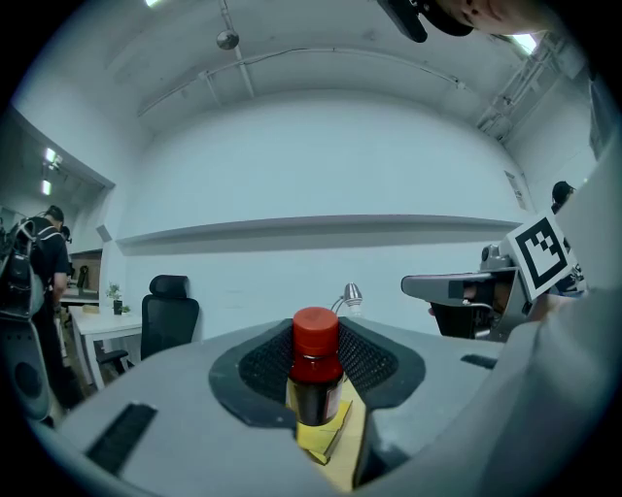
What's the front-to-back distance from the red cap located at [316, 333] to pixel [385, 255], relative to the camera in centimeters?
83.3 centimetres, approximately.
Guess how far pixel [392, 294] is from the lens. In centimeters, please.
The depth is 85.7 centimetres.
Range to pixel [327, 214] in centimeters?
Approximately 82.4 centimetres.
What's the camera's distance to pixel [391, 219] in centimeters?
Roughly 89.1 centimetres.
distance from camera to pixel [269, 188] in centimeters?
It's roughly 87.6 centimetres from the lens.
